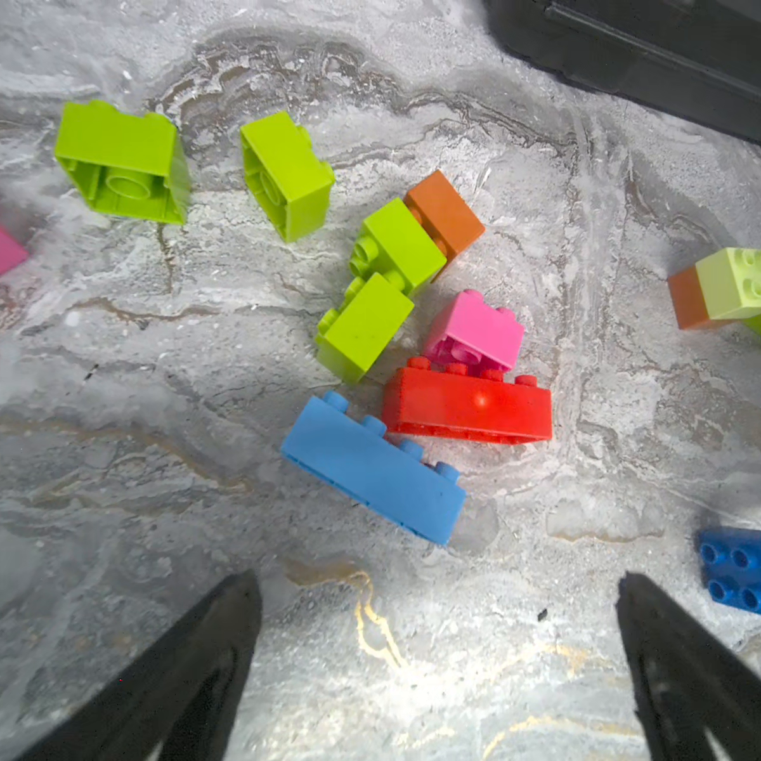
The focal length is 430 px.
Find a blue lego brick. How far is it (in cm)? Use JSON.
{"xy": [343, 450], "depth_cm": 14.2}
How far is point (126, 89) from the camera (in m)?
0.18
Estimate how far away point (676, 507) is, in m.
0.22
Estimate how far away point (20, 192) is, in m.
0.15
